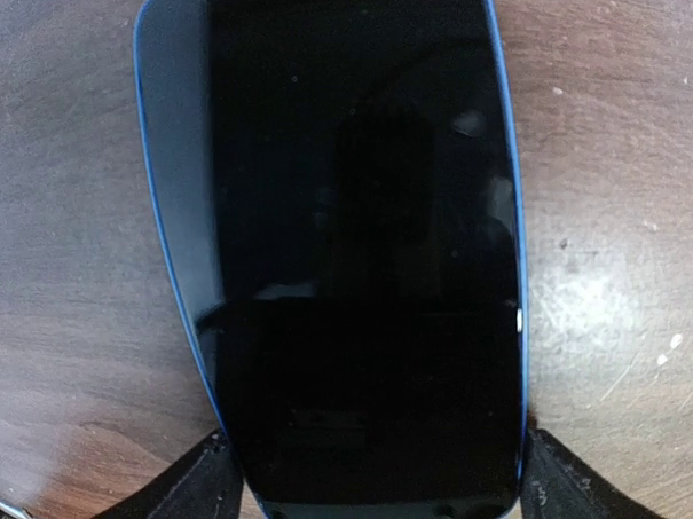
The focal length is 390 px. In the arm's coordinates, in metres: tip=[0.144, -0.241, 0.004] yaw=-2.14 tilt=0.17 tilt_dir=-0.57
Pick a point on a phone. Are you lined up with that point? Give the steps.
Phone: at (327, 123)
Spot straight below the gripper: (381, 455)
Error right in the image ≈ -0.010 m
Error up in the image ≈ 0.081 m
Image right, in the arm's axes = (cos(yaw), sin(yaw)) = (cos(-2.14), sin(-2.14)) = (-0.539, -0.842)
Image up, in the arm's axes = (-sin(yaw), cos(yaw)) = (0.842, -0.539)
Move = error right × image right + error up × image up = -0.010 × (-0.539, -0.842) + 0.081 × (0.842, -0.539) = (0.074, -0.035) m
Goal = tip + move = (0.144, -0.241) + (0.074, -0.035) = (0.218, -0.276) m
Length of the move = √(0.074² + (-0.035)²) = 0.082 m
Lined up (within 0.02 m)? 0.082 ≥ 0.02, so no
